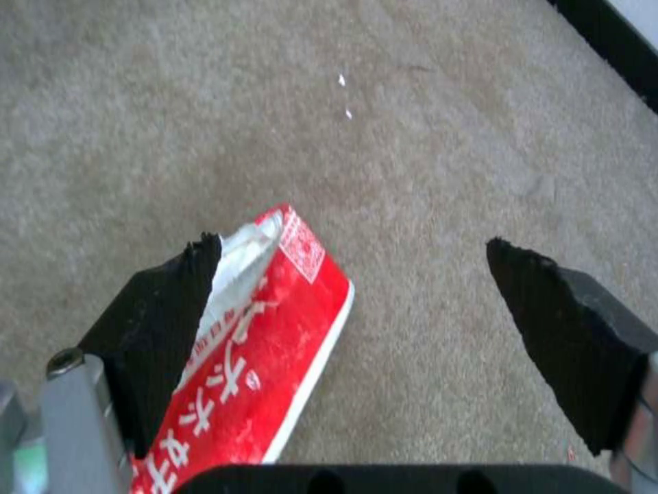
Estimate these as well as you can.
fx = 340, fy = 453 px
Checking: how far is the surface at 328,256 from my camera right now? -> 238 millimetres
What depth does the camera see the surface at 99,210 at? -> 217 millimetres
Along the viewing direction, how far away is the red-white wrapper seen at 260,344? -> 202 millimetres
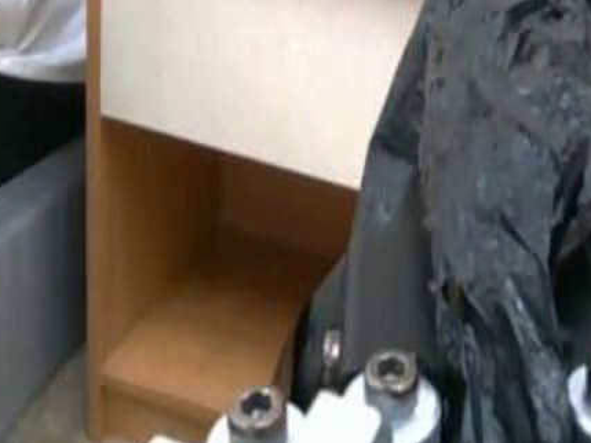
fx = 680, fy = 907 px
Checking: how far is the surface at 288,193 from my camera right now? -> 944 millimetres
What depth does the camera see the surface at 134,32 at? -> 592 millimetres
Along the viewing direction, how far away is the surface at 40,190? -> 726 millimetres
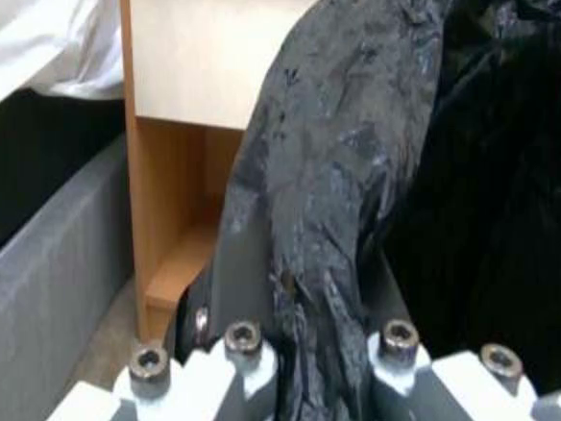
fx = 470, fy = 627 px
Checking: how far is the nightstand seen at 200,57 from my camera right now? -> 558 millimetres
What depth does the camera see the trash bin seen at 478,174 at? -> 198 millimetres
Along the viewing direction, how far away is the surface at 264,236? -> 114 millimetres
